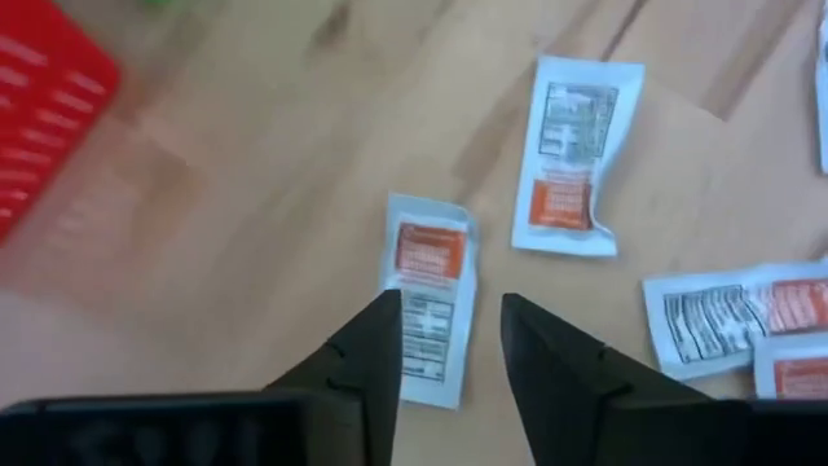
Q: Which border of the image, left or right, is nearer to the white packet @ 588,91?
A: Right.
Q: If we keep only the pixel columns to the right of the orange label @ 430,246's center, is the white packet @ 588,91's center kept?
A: Yes.
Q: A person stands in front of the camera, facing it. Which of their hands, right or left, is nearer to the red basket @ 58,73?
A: Right.
